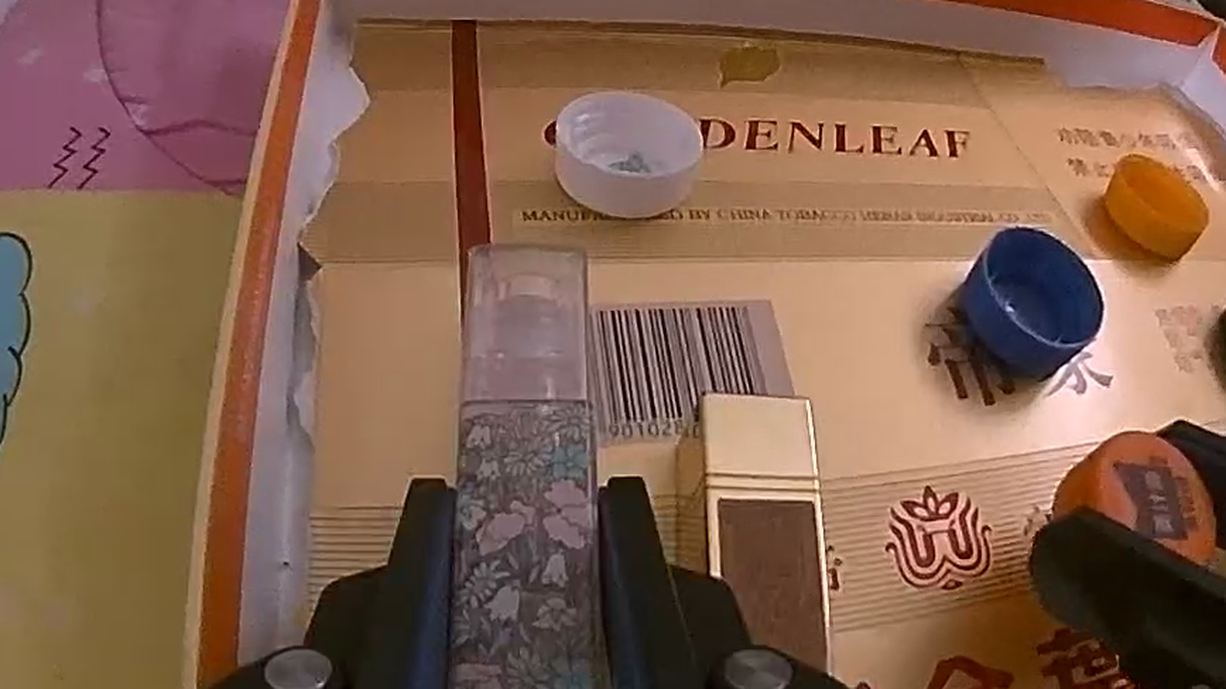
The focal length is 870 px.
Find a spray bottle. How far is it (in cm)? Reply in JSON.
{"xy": [521, 538], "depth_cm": 11.3}
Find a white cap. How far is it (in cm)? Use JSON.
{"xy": [625, 148], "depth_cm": 17.9}
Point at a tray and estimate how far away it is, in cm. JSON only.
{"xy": [257, 198], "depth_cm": 13.6}
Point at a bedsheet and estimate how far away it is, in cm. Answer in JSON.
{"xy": [4, 84], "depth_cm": 20.4}
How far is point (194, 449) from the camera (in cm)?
14.1
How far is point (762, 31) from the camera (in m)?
0.229
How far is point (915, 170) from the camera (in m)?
0.198
